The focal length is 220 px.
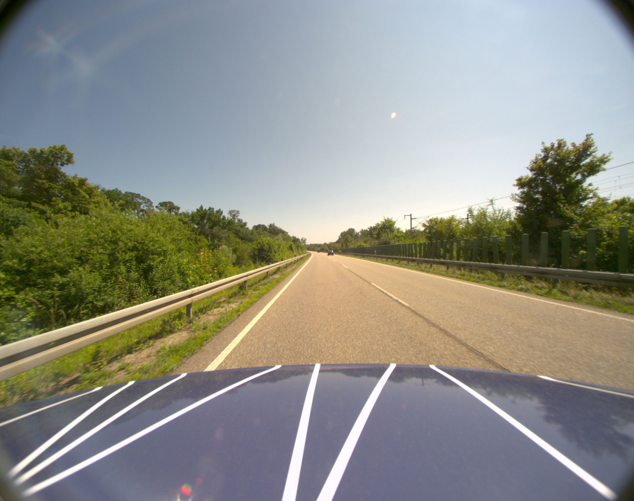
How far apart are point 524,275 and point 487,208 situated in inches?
347

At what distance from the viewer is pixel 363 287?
9615mm

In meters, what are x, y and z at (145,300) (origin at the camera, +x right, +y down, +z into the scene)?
(-5.49, 1.49, 7.06)

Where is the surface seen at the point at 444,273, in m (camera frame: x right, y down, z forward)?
(7.22, 1.20, 12.77)

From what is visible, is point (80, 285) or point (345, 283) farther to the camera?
point (345, 283)

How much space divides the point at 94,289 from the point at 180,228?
3.82m

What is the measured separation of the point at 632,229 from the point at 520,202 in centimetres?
609

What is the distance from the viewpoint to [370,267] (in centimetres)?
1923

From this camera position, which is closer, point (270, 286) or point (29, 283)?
point (29, 283)

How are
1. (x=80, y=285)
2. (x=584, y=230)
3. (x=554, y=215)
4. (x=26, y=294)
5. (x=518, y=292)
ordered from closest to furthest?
(x=80, y=285), (x=26, y=294), (x=518, y=292), (x=584, y=230), (x=554, y=215)

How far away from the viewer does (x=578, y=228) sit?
9624 millimetres

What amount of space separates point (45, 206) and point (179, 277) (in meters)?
31.7

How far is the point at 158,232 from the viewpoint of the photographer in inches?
290

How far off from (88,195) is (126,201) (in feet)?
46.2

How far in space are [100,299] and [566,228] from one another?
58.1 feet

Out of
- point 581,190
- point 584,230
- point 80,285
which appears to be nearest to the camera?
point 80,285

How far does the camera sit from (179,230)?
29.4 feet

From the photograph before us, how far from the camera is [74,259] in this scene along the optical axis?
18.5ft

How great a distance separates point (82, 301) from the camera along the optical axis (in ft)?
17.7

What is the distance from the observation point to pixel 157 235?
27.5 ft

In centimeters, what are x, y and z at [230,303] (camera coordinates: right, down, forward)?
(-301, 174, 767)

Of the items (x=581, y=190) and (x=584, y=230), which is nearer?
(x=584, y=230)

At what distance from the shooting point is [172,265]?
857 cm
